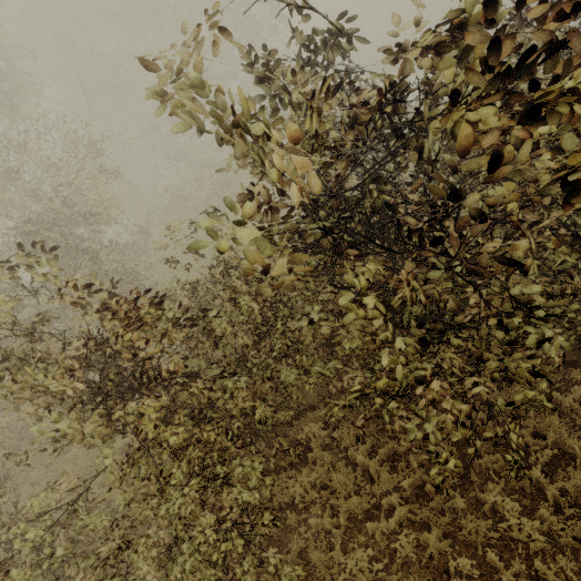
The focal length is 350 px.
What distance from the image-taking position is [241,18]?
2329cm

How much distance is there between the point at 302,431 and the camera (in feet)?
24.5

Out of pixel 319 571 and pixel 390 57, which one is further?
pixel 319 571

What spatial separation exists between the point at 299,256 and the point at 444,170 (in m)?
2.01

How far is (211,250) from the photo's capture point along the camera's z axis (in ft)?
56.6

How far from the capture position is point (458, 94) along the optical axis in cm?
201

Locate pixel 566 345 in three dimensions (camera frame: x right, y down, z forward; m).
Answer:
(2.46, 0.50, 3.11)

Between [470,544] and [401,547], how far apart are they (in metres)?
1.02

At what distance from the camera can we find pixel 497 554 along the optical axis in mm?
4957

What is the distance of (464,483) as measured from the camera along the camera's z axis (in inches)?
229

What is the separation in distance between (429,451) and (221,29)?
474cm

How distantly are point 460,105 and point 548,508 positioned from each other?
5902mm

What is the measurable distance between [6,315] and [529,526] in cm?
723

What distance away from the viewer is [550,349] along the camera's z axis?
10.0 feet

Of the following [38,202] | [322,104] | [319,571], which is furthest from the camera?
[38,202]

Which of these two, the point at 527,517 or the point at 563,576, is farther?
the point at 527,517

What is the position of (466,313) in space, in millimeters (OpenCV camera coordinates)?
(1767, 235, 3522)

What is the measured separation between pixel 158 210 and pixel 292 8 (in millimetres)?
21295

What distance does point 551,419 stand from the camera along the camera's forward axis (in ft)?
18.3

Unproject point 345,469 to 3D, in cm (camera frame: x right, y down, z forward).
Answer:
(102, 333, 644)

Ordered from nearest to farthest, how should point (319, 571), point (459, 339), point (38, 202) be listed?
1. point (459, 339)
2. point (319, 571)
3. point (38, 202)

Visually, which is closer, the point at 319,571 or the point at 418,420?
the point at 418,420

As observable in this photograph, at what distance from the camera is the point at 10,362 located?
16.4ft
